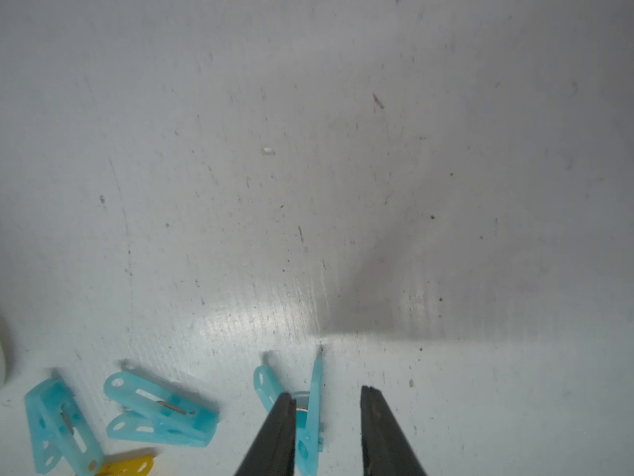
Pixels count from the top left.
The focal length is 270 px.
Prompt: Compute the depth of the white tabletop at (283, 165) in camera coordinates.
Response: approx. 9.8 cm

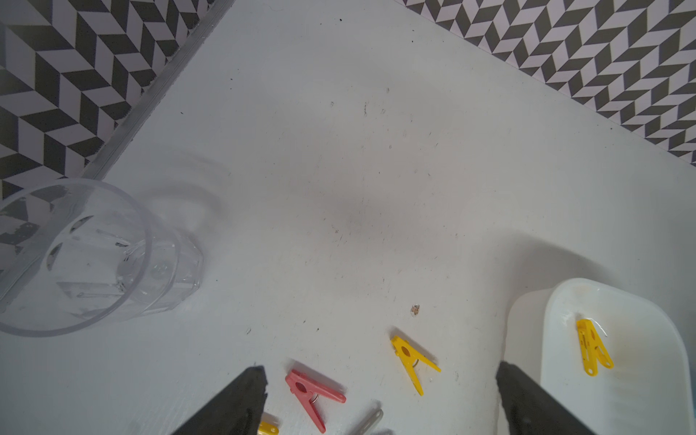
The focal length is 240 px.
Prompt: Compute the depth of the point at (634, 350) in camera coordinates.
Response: approx. 28.0 cm

